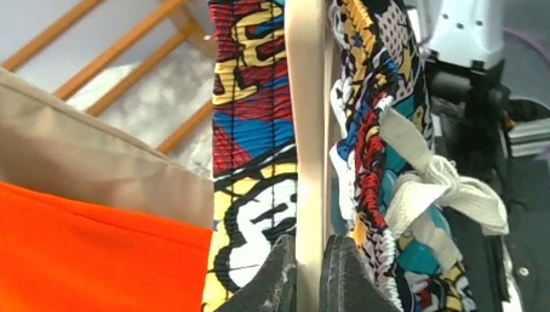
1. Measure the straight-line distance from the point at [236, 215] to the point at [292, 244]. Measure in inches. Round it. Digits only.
5
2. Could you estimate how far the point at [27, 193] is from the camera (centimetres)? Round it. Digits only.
41
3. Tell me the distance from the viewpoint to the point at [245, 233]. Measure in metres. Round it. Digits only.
0.25
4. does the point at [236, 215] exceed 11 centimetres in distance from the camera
Yes.
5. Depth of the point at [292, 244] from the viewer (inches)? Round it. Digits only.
5
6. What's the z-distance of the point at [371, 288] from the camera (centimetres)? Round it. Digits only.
10
